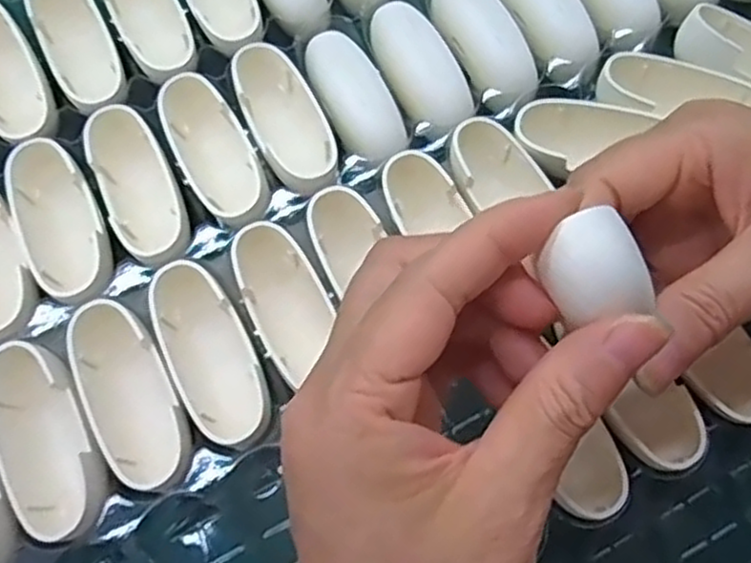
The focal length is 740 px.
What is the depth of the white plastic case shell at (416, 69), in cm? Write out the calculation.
Edge pixels: (381, 6), (453, 129)
Real span ≈ 6.0 cm
Span in the image = sqrt((453 - 381)^2 + (129 - 6)^2) = 143 px
Distance = focal length * real span / span in the image = 740 * 6.0 / 143 = 31.0 cm
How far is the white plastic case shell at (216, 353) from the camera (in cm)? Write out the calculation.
Edge pixels: (171, 262), (248, 446)
Real span ≈ 7.2 cm
Span in the image = sqrt((248 - 171)^2 + (446 - 262)^2) = 199 px
Distance = focal length * real span / span in the image = 740 * 7.2 / 199 = 26.8 cm
